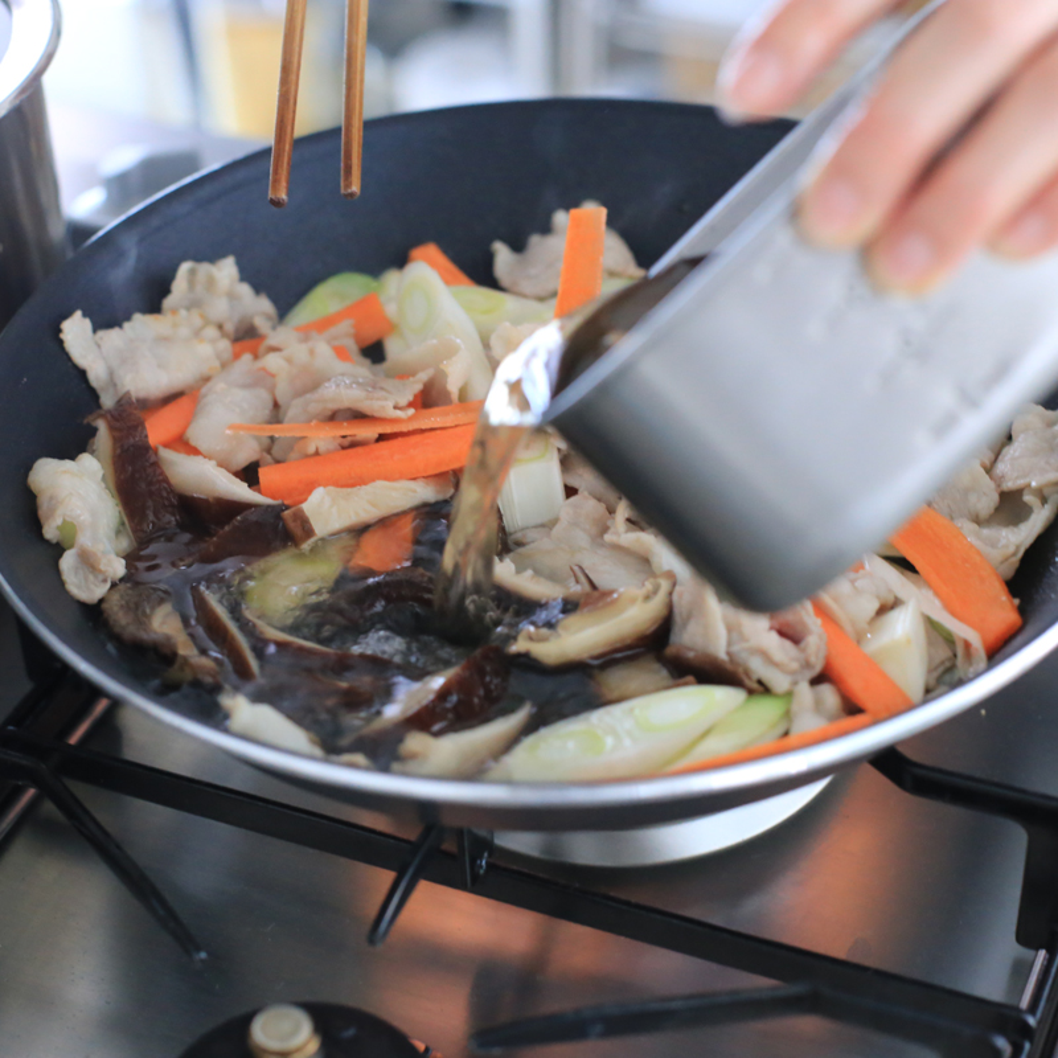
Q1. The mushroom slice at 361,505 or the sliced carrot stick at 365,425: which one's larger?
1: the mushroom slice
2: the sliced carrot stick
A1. 2

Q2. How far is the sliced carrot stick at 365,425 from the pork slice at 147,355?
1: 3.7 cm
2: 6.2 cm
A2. 2

